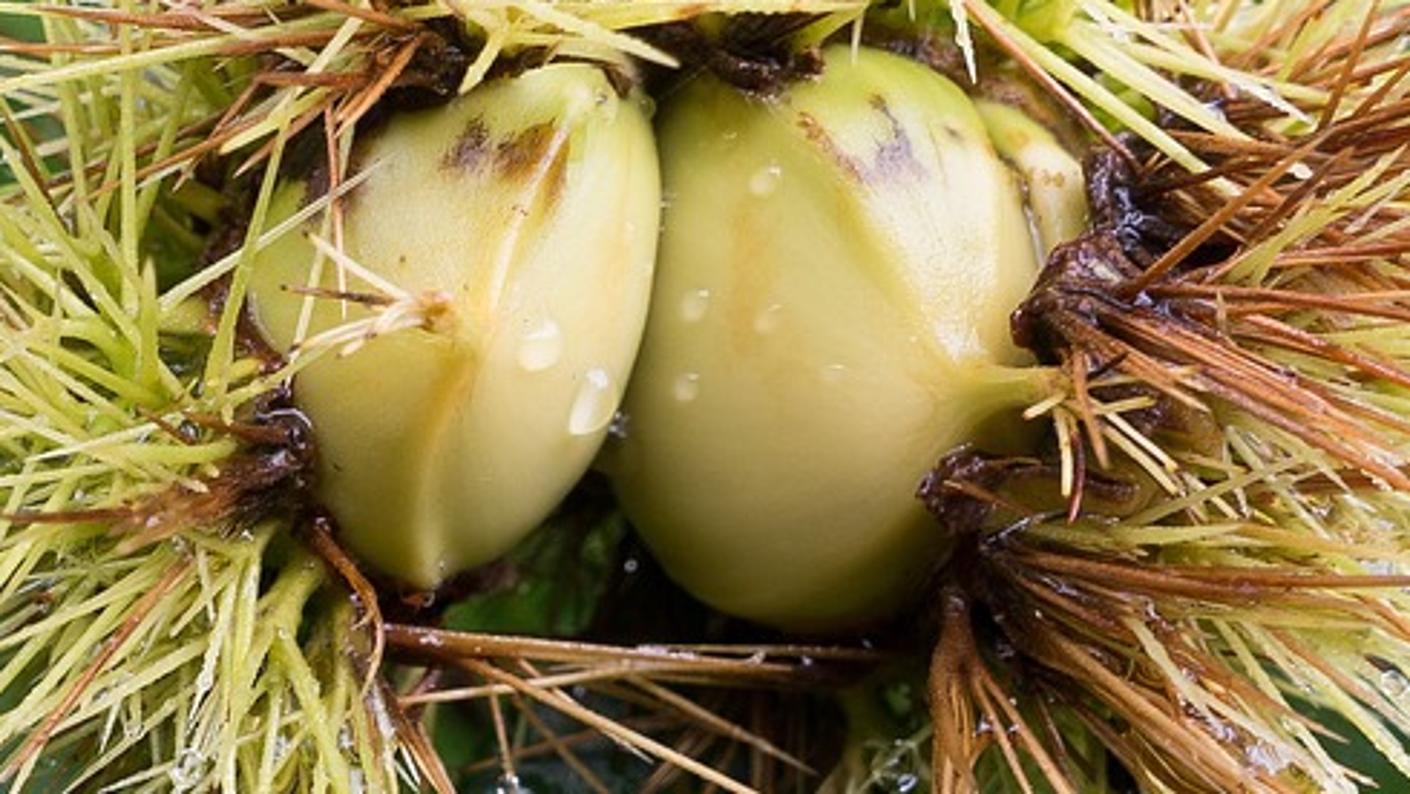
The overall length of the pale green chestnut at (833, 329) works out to 3cm.
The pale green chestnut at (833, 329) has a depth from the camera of 13cm.
